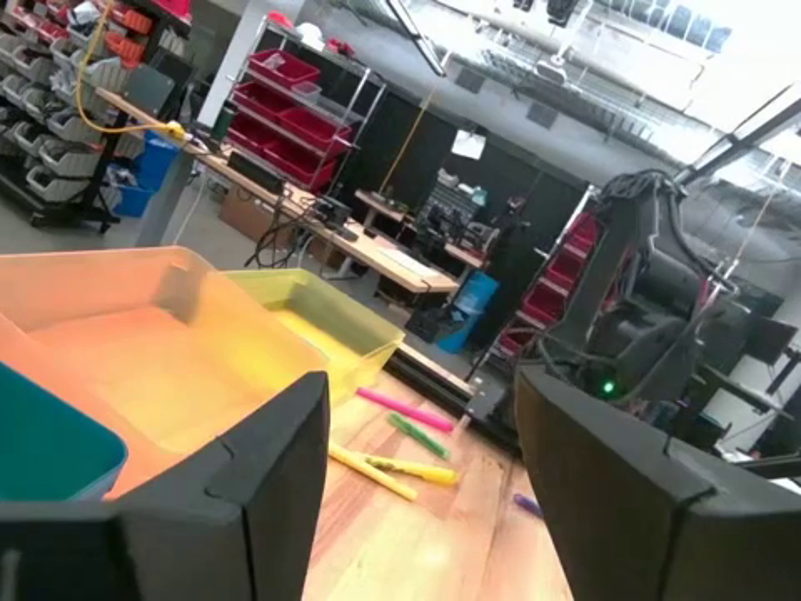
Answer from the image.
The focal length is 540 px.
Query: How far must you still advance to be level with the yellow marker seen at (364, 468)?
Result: Approximately 12.7 in.
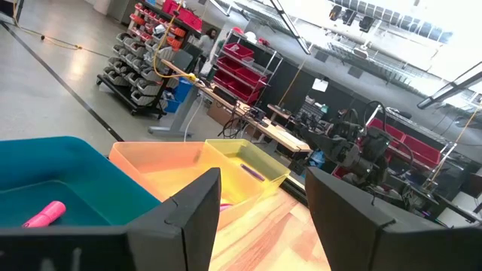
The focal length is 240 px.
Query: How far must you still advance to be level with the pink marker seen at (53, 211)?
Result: Approximately 4.9 in.
